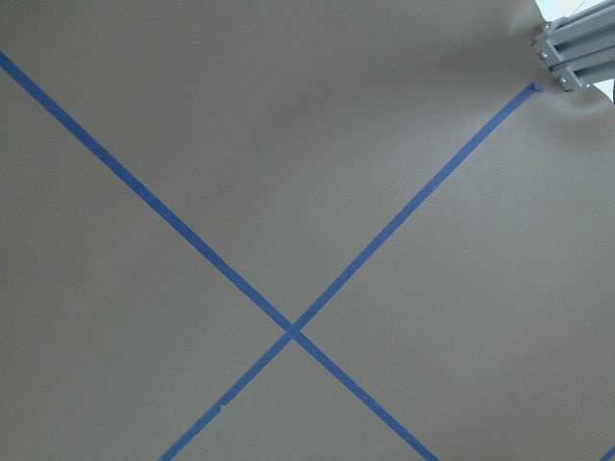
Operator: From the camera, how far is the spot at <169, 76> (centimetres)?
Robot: Depth: 40 centimetres.
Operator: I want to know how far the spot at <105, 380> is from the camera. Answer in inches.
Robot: Around 17 inches.
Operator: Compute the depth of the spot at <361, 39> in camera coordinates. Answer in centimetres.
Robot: That's 42 centimetres.
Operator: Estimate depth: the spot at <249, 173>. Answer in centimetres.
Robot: I'd say 42 centimetres.
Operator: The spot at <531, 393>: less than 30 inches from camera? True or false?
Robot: True
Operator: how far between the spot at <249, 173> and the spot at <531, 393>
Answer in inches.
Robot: Looks like 16 inches.
